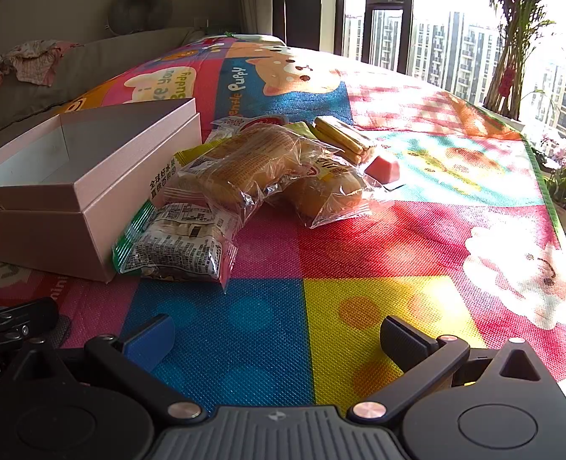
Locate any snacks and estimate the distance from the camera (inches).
256,170, 7.8 in
